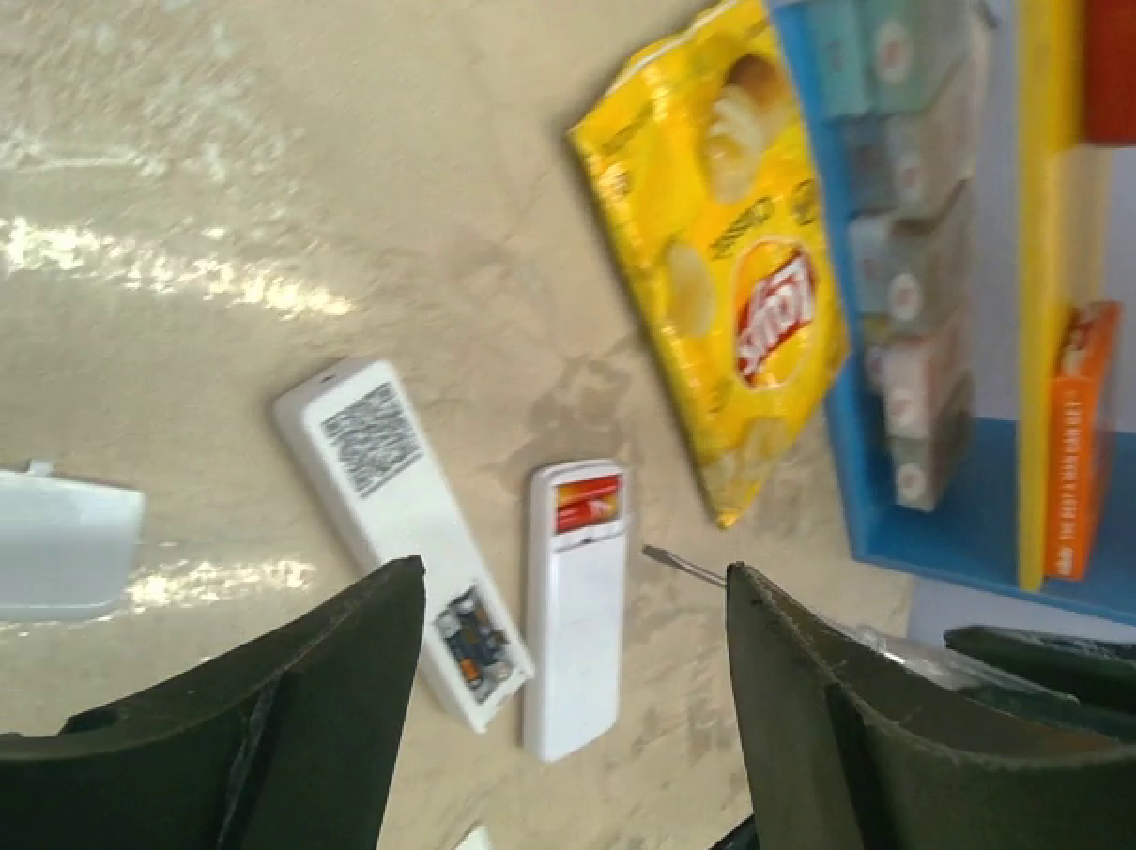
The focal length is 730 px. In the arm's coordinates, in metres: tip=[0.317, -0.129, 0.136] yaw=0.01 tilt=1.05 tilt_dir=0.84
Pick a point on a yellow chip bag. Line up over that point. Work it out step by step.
Yellow chip bag: at (695, 145)
Spot straight below the gripper: (279, 495)
Offset right in the picture ≈ 0.205 m
Offset up in the picture ≈ 0.143 m
Picture right, in the arm's axes = (cos(yaw), sin(yaw)) = (cos(0.01), sin(0.01)) = (1.000, 0.010)
Picture up, in the arm's axes = (-sin(yaw), cos(yaw)) = (-0.010, 1.000)
Move = offset right × picture right + offset up × picture up = 0.205 × (1.000, 0.010) + 0.143 × (-0.010, 1.000) = (0.204, 0.145) m
New position = tip + move = (0.317, -0.129) + (0.204, 0.145) = (0.521, 0.016) m
Length of the move = √(0.204² + 0.145²) = 0.250 m
Lined up before moving (within 0.02 m)? 0.250 ≥ 0.02, so no
